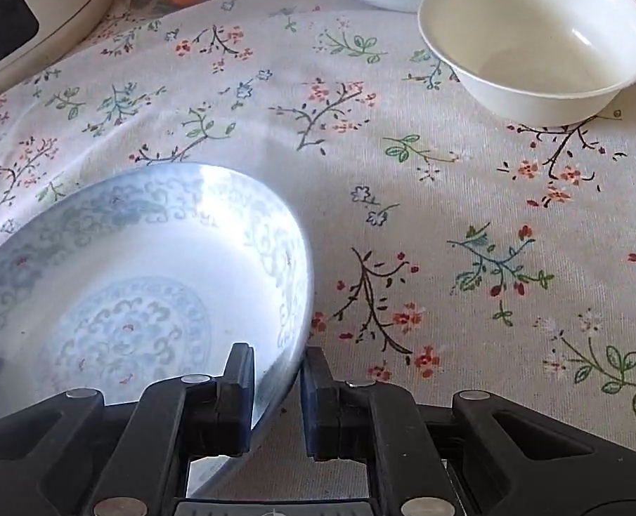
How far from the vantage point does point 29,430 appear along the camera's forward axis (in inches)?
2.86

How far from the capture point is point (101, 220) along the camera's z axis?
0.195m

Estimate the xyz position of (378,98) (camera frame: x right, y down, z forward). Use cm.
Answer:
(3.1, -8.0, 25.6)

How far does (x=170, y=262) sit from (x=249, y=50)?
0.175 m

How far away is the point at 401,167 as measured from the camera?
0.746 ft

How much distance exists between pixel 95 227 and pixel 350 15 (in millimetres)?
203

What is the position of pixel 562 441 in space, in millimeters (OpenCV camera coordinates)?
(39, 29, 73)

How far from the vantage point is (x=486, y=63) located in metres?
0.248

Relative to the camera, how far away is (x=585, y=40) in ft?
0.764

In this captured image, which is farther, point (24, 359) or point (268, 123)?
point (268, 123)

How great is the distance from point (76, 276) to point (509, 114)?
0.192 m

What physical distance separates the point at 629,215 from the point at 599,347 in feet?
0.204

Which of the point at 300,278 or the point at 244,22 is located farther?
the point at 244,22

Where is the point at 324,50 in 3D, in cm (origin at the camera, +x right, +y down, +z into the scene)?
(0.5, -11.8, 28.4)

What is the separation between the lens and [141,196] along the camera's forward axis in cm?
19.2

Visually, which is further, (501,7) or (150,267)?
(501,7)

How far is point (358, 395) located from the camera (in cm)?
9.7

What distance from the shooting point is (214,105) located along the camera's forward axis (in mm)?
278

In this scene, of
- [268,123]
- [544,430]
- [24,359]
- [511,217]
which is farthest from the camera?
[268,123]

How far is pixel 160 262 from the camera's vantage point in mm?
186

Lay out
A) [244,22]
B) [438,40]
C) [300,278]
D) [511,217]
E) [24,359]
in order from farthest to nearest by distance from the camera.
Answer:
1. [244,22]
2. [438,40]
3. [511,217]
4. [24,359]
5. [300,278]

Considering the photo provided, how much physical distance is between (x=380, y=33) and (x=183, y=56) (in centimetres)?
12.6

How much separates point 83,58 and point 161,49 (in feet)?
0.231
